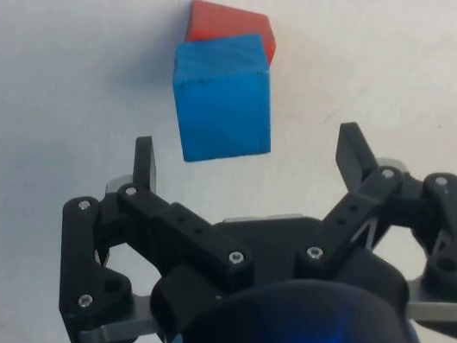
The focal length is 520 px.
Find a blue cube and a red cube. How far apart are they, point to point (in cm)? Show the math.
Blue cube: pixel (222, 97), depth ≈ 24.7 cm
Red cube: pixel (230, 26), depth ≈ 31.2 cm
Offset in the image plane ≈ 5.7 cm
Depth offset = 31.2 - 24.7 = 6.5 cm
Distance = sqrt(offset in the image plane^2 + depth offset^2) = sqrt(5.7^2 + 6.5^2) = 8.6 cm
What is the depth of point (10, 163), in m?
0.419
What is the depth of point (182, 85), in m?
0.244
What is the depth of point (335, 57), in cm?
35.9
